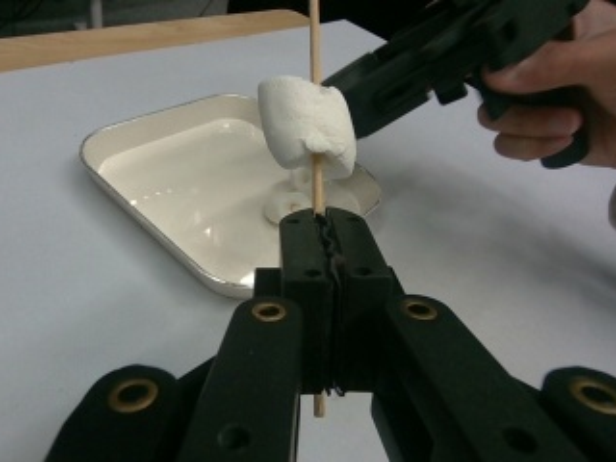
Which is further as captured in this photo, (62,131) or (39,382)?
(62,131)

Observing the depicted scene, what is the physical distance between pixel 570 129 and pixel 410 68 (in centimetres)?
10.3

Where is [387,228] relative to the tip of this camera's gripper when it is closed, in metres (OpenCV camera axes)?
(0.052, -0.010, 0.176)

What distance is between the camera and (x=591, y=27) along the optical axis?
21.1 centimetres

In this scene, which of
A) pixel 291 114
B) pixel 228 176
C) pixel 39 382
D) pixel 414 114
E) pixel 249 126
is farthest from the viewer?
pixel 414 114

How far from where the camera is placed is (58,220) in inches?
8.53

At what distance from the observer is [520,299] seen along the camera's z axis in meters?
0.28

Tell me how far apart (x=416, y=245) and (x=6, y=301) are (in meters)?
0.23

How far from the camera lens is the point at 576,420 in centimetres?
5.6

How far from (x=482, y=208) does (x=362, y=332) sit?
0.951 feet

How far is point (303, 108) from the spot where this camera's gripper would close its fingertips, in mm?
46

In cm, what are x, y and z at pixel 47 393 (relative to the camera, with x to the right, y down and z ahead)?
(-10.3, 6.4, 15.7)

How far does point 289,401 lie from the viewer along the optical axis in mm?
55

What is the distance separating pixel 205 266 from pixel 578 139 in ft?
0.72

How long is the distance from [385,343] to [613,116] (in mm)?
231

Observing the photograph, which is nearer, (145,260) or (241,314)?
(241,314)

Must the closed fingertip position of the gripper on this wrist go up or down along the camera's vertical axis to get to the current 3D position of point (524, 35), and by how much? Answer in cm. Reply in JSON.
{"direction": "up", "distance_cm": 9.0}

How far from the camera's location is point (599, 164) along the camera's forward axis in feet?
0.84

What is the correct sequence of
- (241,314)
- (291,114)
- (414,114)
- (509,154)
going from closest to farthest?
(241,314), (291,114), (509,154), (414,114)

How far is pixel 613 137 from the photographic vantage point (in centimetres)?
24.2

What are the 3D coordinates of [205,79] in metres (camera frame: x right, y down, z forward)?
(-0.093, -0.135, 0.368)

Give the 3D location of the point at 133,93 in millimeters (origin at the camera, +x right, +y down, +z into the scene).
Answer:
(-139, -110, 323)

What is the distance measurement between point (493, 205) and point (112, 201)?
11.32 inches

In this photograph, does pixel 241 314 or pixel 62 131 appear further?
pixel 62 131

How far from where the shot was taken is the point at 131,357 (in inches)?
6.97

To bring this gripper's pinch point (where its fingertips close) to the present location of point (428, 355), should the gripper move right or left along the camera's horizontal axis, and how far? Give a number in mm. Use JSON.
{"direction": "right", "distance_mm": 17}

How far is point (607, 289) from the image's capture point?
30.8 cm
